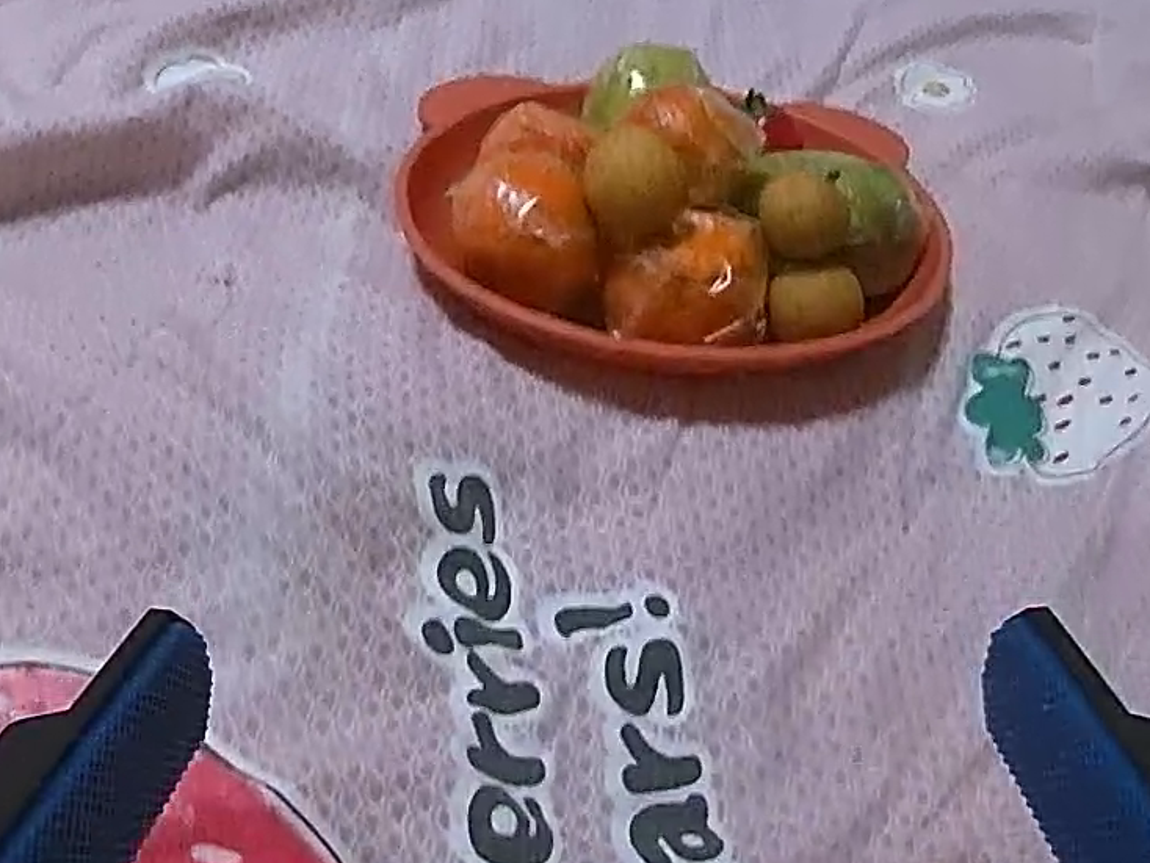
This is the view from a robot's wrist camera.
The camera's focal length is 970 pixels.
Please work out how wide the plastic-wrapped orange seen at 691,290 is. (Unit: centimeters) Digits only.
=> 4.0
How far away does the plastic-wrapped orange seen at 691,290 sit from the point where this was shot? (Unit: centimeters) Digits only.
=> 23.1
